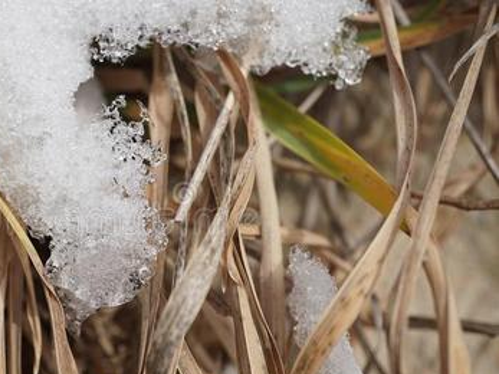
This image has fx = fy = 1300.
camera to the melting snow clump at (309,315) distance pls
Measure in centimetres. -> 32.3 cm
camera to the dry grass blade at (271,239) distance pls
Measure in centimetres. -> 32.6 cm
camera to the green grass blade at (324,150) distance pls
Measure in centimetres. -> 33.8 cm
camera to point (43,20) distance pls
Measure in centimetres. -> 31.6 cm
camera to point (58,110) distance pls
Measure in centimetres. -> 31.0 cm
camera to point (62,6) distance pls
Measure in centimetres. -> 31.8 cm
